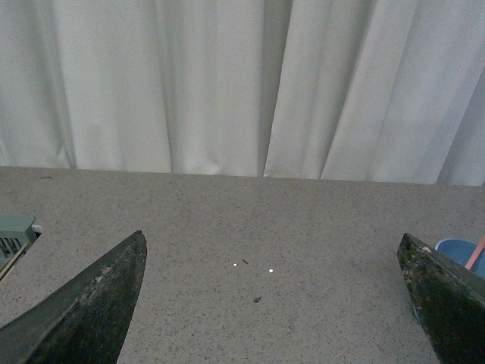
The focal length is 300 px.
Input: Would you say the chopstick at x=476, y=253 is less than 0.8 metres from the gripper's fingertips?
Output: yes
